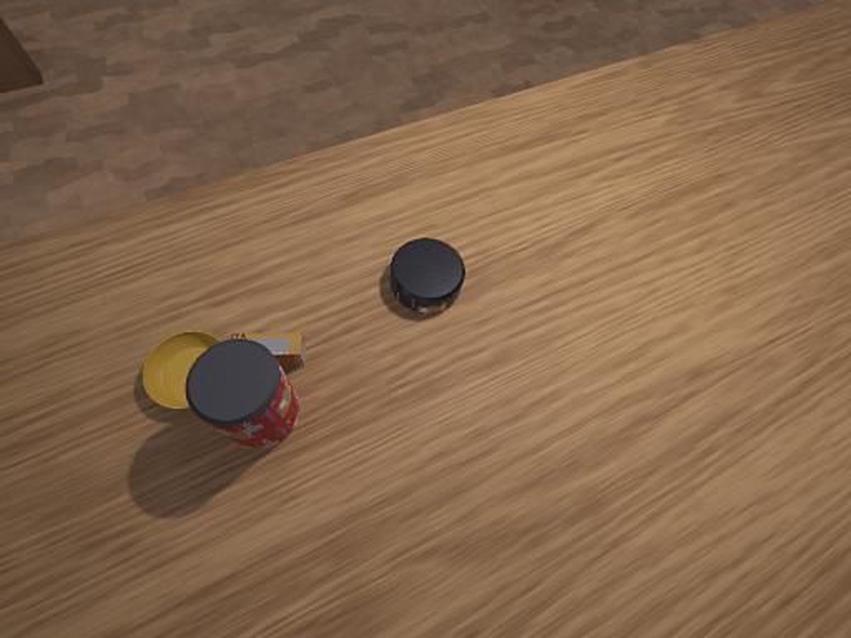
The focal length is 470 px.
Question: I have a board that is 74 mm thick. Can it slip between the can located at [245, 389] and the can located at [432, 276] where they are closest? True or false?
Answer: true

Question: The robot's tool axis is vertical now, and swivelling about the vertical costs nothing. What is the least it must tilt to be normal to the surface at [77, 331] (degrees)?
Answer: 0

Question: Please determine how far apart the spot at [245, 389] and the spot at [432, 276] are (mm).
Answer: 235

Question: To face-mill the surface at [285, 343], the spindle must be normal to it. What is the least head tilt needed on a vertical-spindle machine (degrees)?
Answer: 1

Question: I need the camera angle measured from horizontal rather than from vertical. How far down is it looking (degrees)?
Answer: 64

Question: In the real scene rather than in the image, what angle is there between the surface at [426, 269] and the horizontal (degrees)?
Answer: 0

